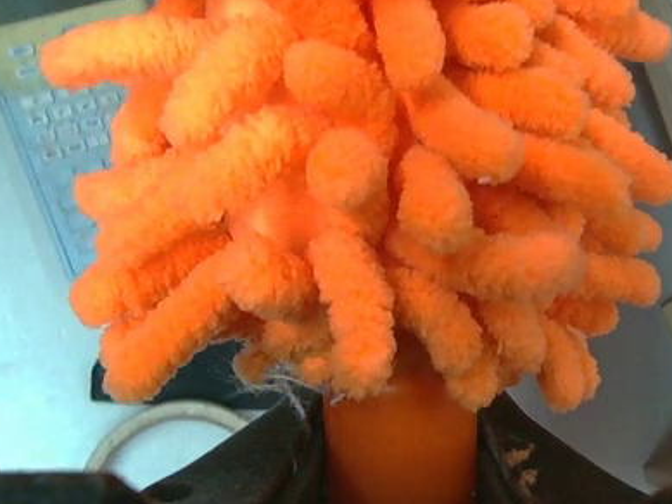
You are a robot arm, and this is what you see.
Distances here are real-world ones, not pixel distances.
[INFO] the spot at (569, 135)–the spot at (9, 254) distance: 30.9 cm.
[INFO] camera range to the spot at (472, 221): 7.9 cm.
[INFO] estimated 3D distance, the spot at (446, 154) to the spot at (361, 320): 2.2 cm.
[INFO] estimated depth of the spot at (446, 154): 8.0 cm.
[INFO] viewer distance to the spot at (9, 254): 33.5 cm.
[INFO] farther target (the spot at (78, 261), the spot at (361, 320)): The spot at (78, 261).
